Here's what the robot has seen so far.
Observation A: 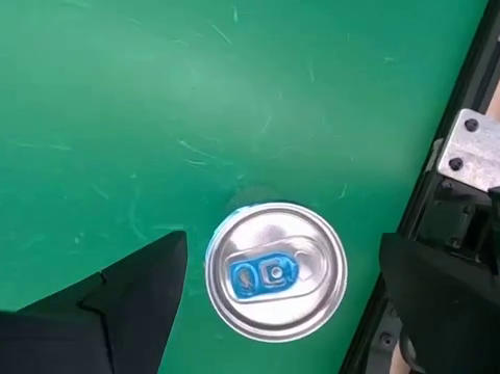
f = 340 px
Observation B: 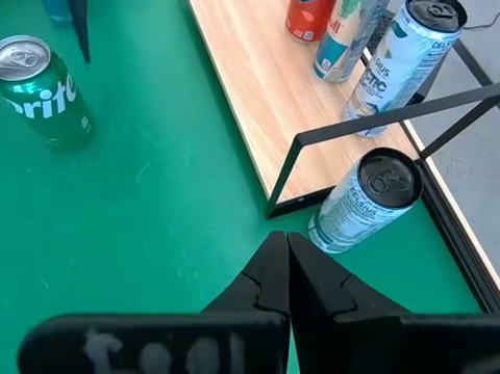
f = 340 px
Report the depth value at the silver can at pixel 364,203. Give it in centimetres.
In camera coordinates, the silver can at pixel 364,203 has a depth of 26.4 centimetres.
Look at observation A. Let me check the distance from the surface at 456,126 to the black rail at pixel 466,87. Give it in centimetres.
The straight-line distance between the surface at 456,126 and the black rail at pixel 466,87 is 3.5 centimetres.
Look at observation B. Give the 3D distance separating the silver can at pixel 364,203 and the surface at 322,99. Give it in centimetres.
Taking depth into account, the silver can at pixel 364,203 and the surface at 322,99 are 20.6 centimetres apart.
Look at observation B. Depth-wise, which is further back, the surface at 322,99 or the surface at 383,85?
Ranking the surface at 322,99 and the surface at 383,85 by depth, the farther comes out as the surface at 322,99.
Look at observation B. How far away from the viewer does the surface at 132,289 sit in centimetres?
The camera is separated from the surface at 132,289 by 36.2 centimetres.
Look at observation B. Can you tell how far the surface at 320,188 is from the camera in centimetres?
The surface at 320,188 is at a depth of 38.0 centimetres.
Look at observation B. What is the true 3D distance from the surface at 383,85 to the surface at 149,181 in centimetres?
The straight-line distance between the surface at 383,85 and the surface at 149,181 is 28.3 centimetres.
